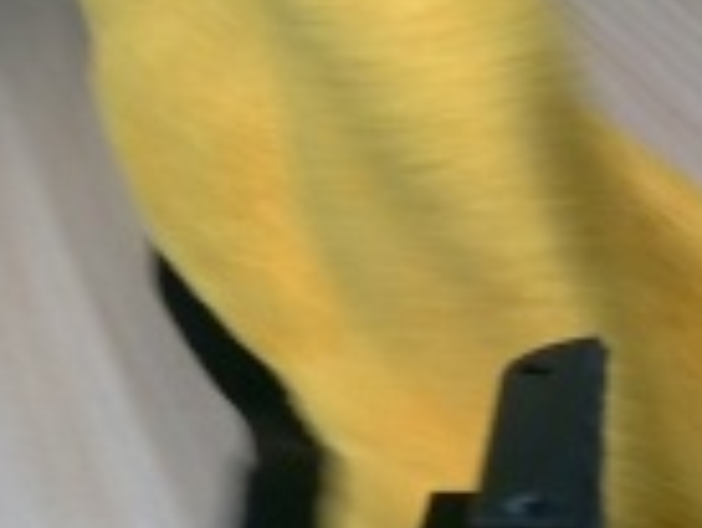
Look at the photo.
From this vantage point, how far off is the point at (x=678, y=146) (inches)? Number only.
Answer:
9.9
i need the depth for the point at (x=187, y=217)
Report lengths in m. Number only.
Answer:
0.236
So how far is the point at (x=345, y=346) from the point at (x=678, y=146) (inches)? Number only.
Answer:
3.8
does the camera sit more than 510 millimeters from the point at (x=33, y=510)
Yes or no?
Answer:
No.
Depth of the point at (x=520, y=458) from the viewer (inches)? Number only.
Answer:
3.1
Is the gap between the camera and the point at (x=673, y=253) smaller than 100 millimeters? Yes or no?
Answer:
No.
